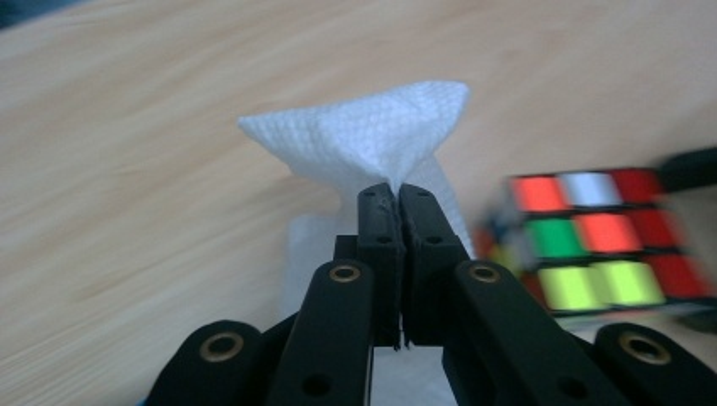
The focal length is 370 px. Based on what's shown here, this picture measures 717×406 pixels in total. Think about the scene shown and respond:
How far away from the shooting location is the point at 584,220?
13.8 cm

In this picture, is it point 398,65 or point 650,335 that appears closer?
point 650,335

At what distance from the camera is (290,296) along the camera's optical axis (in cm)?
18.4

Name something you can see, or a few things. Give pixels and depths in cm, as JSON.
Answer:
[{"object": "white tissue", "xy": [372, 134], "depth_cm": 10.8}, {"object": "cube", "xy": [599, 246], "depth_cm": 13.2}]

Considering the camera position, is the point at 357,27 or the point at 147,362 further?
the point at 357,27

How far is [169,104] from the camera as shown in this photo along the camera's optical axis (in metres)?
0.25

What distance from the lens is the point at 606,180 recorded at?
0.478 ft

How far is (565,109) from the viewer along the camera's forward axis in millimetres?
233

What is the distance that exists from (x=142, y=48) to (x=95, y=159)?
0.10m

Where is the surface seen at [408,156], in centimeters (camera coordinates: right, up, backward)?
(1.5, 1.4, -11.2)

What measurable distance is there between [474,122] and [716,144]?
14.1cm

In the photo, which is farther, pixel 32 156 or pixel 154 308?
pixel 32 156

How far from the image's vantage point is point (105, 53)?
274 millimetres

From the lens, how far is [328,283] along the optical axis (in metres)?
0.07

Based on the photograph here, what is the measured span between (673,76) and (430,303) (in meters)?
0.28

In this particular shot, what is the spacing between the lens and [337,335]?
56 millimetres

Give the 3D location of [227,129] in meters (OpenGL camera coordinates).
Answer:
(-0.084, 0.048, -0.235)

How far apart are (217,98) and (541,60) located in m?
0.23
